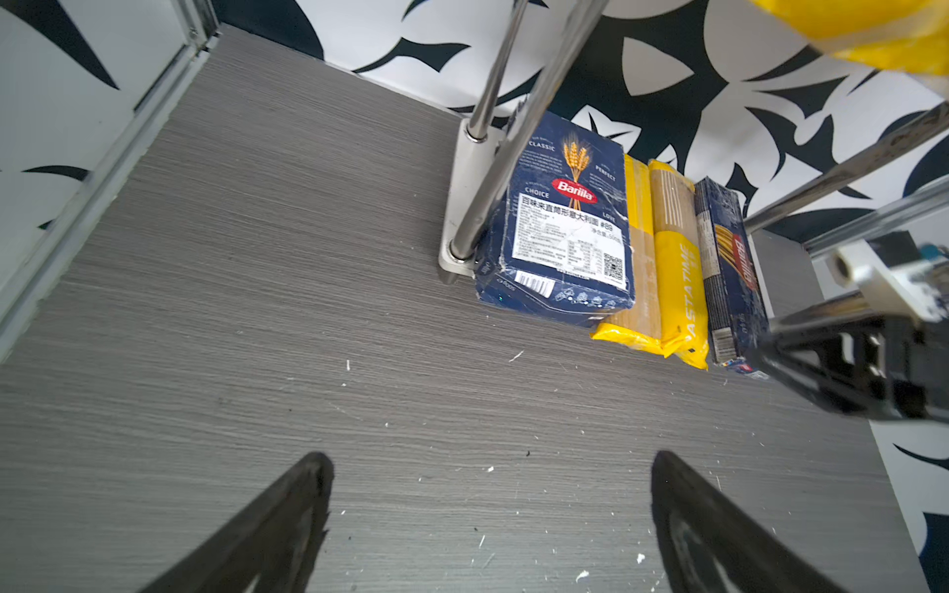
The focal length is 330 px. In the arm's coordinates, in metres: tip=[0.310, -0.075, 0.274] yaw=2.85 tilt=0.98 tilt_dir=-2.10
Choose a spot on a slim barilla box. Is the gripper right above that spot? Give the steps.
Slim barilla box: pixel (551, 256)
Spot straight below the gripper: (391, 466)
Gap right in the picture: about 0.109 m
Gap up in the picture: about 0.160 m
Picture right, in the arm's axes = (cos(yaw), sin(yaw)) = (cos(2.85), sin(2.85)) = (-0.958, 0.287)
Picture up, in the arm's axes = (-sin(yaw), cos(yaw)) = (-0.287, -0.958)
Move = gap right * picture right + gap up * picture up = 0.109 * (-0.958, 0.287) + 0.160 * (-0.287, -0.958) = (-0.150, -0.122) m
New position = tip + move = (0.310, -0.075) + (-0.150, -0.122) = (0.160, -0.197) m
Length of the move = sqrt((-0.150)^2 + (-0.122)^2) = 0.193 m
Lined up (within 0.02 m)? 0.193 >= 0.02, so no
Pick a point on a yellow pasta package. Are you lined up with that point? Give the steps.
Yellow pasta package: pixel (683, 314)
Spot straight below the gripper: (391, 466)
Gap right in the picture: about 0.297 m
Gap up in the picture: about 0.145 m
Picture right, in the arm's axes = (cos(yaw), sin(yaw)) = (cos(2.85), sin(2.85)) = (-0.958, 0.287)
Picture up, in the arm's axes = (-sin(yaw), cos(yaw)) = (-0.287, -0.958)
Move = gap right * picture right + gap up * picture up = 0.297 * (-0.958, 0.287) + 0.145 * (-0.287, -0.958) = (-0.326, -0.054) m
New position = tip + move = (0.310, -0.075) + (-0.326, -0.054) = (-0.016, -0.129) m
Length of the move = sqrt((-0.326)^2 + (-0.054)^2) = 0.330 m
Lined up (within 0.02 m)? 0.330 >= 0.02, so no
